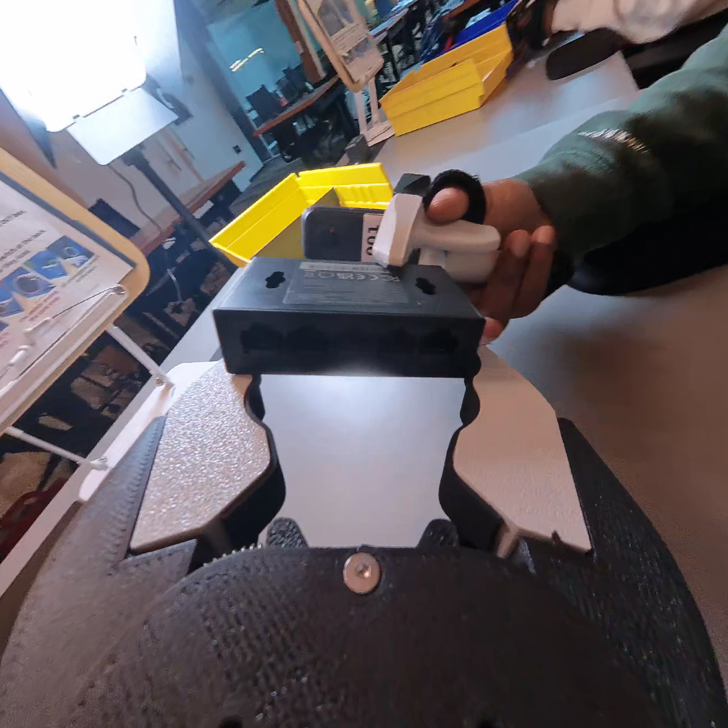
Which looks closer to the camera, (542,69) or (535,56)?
(542,69)

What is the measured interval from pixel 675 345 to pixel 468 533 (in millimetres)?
239

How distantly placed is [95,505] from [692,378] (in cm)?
29.5

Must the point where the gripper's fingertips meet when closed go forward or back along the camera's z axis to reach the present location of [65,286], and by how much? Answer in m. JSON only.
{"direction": "forward", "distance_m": 0.192}

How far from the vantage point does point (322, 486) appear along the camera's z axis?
0.264 meters

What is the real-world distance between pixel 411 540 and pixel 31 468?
336.7 centimetres

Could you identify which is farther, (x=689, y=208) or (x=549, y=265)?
(x=689, y=208)

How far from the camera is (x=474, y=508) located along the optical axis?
0.221 ft

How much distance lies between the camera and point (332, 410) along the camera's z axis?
1.029 ft

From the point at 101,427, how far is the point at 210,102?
5.584 meters

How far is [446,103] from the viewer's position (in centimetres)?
78.4

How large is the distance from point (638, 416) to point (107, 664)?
25.9 cm

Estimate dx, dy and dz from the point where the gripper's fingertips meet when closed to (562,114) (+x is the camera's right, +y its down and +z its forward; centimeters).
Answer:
(36.5, -44.8, 41.6)

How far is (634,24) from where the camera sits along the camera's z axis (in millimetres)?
609

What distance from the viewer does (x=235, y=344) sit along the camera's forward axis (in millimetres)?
95

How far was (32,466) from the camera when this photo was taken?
233.4cm

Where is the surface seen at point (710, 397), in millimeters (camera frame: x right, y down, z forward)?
(209, 20, 184)

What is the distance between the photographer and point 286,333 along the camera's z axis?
9.4 cm

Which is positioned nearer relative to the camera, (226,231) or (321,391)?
(321,391)

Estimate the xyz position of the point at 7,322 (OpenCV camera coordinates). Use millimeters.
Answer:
(-349, -41, 298)

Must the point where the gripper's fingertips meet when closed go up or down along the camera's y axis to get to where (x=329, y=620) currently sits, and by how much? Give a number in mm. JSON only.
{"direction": "down", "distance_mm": 46}

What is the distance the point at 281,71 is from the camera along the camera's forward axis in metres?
4.713

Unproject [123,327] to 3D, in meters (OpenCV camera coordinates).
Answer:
(-1.364, -0.205, 1.729)

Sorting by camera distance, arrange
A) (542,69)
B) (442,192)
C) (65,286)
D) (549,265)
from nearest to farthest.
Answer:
(442,192)
(549,265)
(65,286)
(542,69)

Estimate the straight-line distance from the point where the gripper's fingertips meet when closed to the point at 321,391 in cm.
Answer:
20.3

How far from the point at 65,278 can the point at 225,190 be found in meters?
1.960

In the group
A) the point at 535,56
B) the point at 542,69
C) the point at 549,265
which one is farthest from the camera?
the point at 535,56
